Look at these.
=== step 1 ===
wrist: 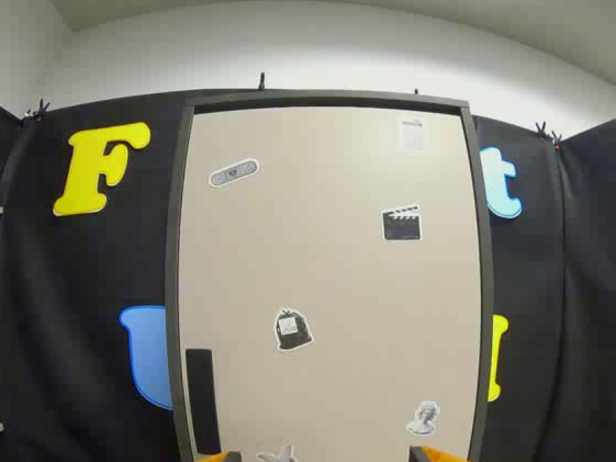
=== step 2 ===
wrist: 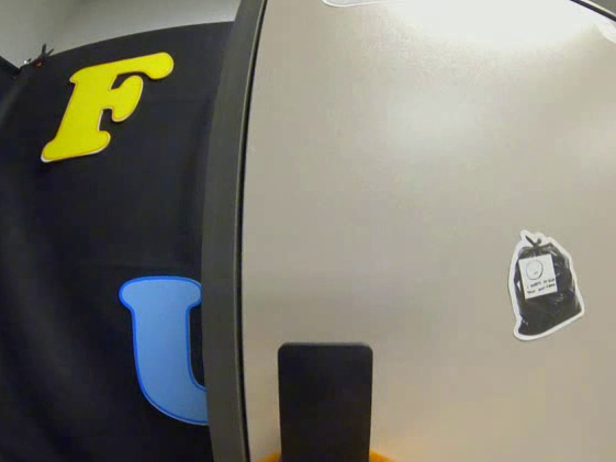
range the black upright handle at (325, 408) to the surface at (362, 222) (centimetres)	9
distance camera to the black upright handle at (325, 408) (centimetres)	10
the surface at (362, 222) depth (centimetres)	16
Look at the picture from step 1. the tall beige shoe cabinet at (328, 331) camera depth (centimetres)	40
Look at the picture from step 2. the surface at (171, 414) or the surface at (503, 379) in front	surface at (503, 379)
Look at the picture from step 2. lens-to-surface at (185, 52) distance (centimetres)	71
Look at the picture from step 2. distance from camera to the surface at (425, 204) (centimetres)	16
